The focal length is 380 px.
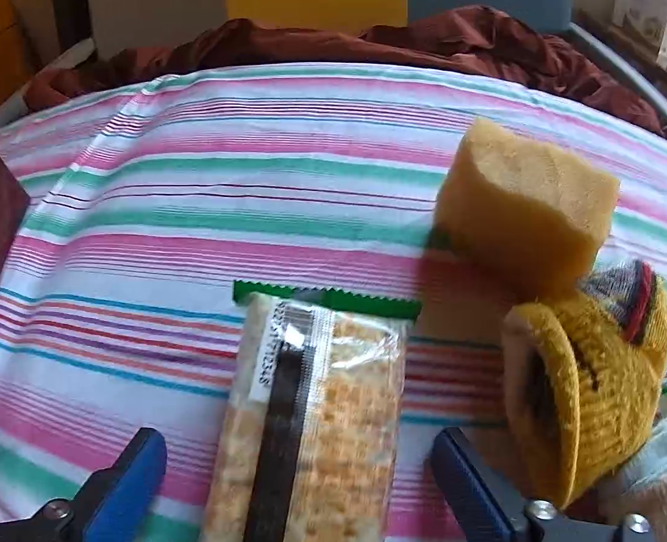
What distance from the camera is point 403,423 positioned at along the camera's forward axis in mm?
115

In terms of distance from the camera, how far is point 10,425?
106 mm

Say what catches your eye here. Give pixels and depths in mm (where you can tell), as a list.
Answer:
- clear cracker packet [309, 462]
- mustard knitted sock [586, 383]: 83 mm

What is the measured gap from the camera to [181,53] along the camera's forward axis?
1.083 feet

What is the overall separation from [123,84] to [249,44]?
0.622 ft

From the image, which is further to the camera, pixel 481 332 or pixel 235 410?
pixel 481 332

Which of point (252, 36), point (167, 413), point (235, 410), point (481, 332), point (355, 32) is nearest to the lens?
point (235, 410)

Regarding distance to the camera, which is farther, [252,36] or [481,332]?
[252,36]

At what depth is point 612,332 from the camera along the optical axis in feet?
0.285

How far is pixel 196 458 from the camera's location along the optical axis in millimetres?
106

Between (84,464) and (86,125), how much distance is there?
287 millimetres

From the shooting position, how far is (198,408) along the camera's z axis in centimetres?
11.7

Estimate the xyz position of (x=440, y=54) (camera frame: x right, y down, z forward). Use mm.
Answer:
(126, -251, 367)

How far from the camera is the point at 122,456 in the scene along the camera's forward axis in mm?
78

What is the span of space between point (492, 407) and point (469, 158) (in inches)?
3.45

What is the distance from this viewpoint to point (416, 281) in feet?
0.494

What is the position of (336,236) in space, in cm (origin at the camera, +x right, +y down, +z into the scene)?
(0.1, -1.5, 16.5)

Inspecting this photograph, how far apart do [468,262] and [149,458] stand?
0.143 m
